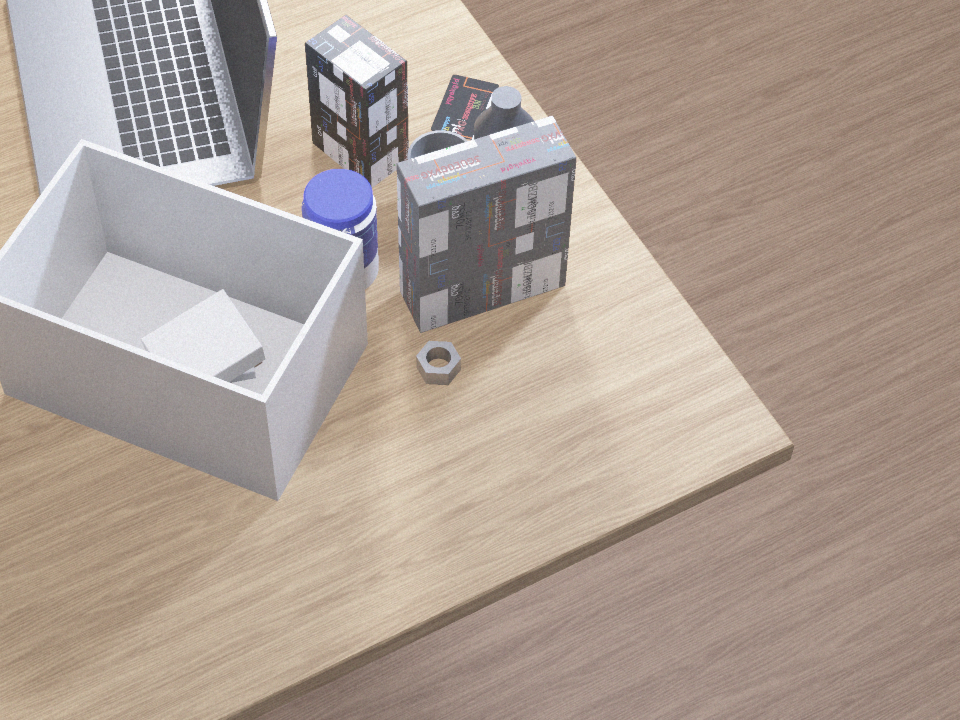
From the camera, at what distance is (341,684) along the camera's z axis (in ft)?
9.153

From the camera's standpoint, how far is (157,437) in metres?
1.888

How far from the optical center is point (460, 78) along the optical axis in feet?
7.215

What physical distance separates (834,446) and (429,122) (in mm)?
1122

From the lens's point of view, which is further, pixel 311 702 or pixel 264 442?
pixel 311 702

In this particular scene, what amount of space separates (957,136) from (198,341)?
190.3 centimetres

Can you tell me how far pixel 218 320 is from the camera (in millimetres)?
1873

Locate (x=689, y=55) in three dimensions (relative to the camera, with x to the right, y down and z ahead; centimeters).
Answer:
(36.8, -53.4, 348.7)

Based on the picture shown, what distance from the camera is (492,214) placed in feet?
6.204

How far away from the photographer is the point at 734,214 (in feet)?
10.776

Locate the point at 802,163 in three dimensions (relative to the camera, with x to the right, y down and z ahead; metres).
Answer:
(0.544, -0.331, 3.350)

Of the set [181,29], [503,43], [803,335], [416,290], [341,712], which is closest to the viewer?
[416,290]

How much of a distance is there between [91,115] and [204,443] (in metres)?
0.475

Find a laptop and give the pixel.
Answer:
(148,82)

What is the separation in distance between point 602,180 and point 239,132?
1.275 m

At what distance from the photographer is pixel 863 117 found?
341.1cm

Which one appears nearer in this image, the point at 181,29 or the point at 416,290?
the point at 416,290

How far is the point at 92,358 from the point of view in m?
1.817
